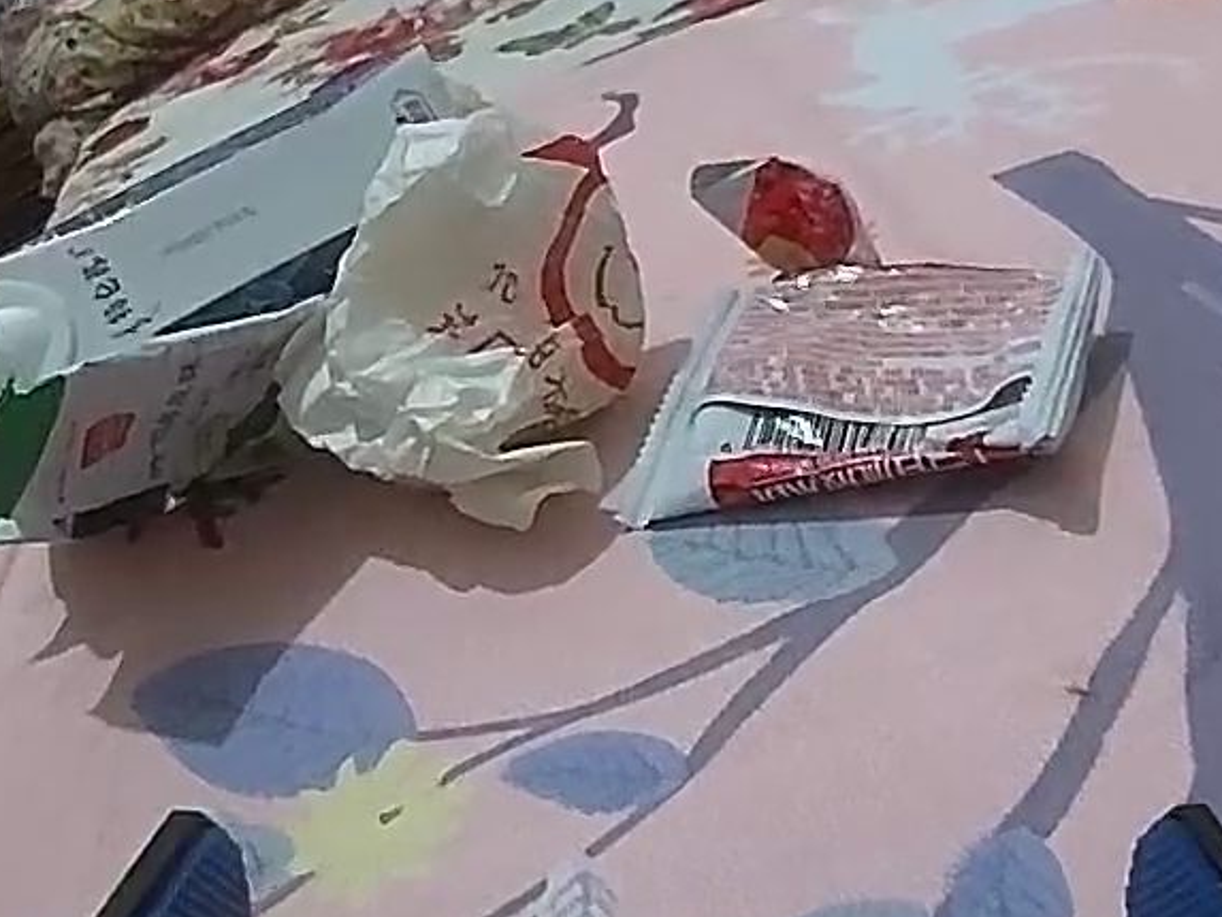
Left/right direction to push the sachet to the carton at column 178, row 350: left.
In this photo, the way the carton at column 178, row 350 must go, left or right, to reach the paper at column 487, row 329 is right.
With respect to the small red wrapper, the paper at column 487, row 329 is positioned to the left in the frame.
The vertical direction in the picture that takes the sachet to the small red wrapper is up.
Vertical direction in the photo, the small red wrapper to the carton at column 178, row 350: down.
